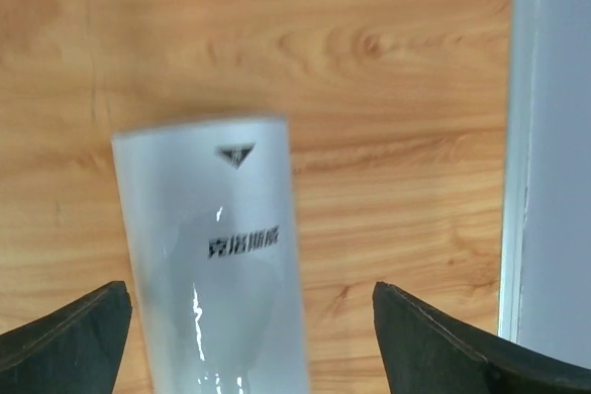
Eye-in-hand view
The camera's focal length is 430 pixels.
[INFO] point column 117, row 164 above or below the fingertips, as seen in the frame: above
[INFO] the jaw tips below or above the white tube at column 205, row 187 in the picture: below
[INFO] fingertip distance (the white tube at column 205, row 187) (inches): 1.5
